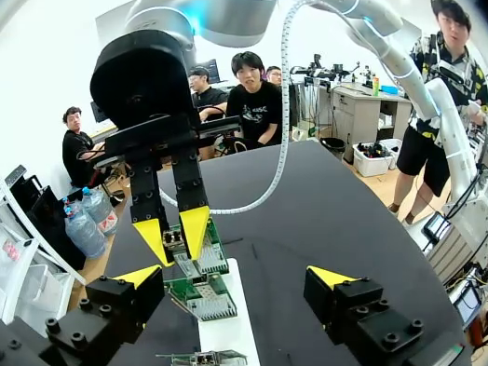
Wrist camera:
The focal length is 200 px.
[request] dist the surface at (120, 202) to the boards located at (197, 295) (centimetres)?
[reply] roughly 228.1 cm
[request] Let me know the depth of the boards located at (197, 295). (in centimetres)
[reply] roughly 18.3 cm
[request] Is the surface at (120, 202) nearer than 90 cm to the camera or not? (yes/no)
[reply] no
